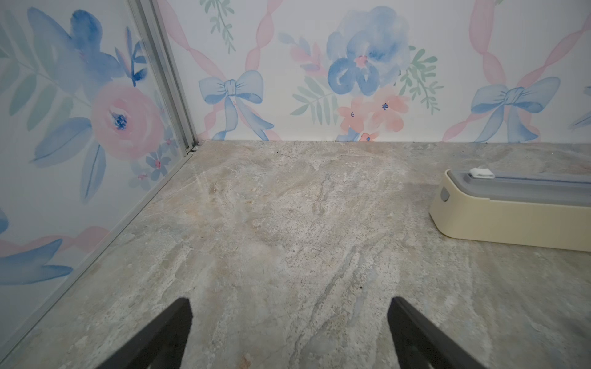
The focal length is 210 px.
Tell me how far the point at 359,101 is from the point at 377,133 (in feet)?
0.270

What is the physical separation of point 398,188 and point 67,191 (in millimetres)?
455

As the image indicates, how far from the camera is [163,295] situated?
7.97 inches

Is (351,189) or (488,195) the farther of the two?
(351,189)

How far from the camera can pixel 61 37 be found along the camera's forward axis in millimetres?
263

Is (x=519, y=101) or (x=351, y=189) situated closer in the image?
(x=351, y=189)

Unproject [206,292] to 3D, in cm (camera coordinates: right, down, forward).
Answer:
(-8.3, 9.6, 20.2)

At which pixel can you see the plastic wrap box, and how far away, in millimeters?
(511, 210), 205 millimeters

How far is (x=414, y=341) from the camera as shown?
2.99 inches

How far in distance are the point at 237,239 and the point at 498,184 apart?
0.287 metres

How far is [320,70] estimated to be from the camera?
1.333 feet

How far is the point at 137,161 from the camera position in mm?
373

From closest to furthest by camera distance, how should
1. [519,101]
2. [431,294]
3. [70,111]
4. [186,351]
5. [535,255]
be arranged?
[186,351] → [431,294] → [535,255] → [70,111] → [519,101]

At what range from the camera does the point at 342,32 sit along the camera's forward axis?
0.372 meters

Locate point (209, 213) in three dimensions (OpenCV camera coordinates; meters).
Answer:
(-0.114, 0.034, 0.290)

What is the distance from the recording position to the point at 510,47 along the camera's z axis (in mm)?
366

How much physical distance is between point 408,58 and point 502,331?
1.321 feet

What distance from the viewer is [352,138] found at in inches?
18.69
